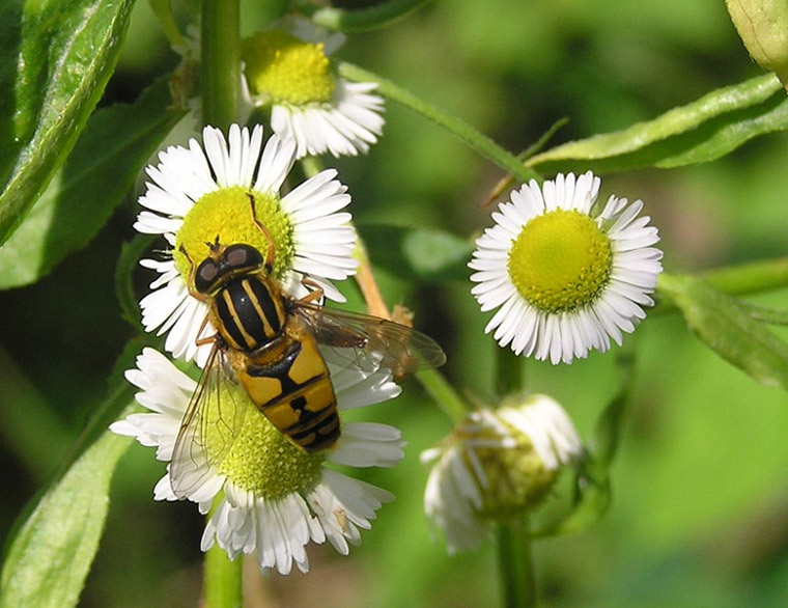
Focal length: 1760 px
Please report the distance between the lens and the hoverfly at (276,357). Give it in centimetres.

About 11.6 centimetres

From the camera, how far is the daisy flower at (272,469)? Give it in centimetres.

About 11.3 centimetres

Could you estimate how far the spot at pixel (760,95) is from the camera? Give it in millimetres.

About 119 millimetres

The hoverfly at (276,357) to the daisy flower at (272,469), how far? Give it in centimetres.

About 0.8 centimetres

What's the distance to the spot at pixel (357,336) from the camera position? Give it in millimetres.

About 118 millimetres

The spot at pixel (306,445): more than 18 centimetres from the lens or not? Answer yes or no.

No

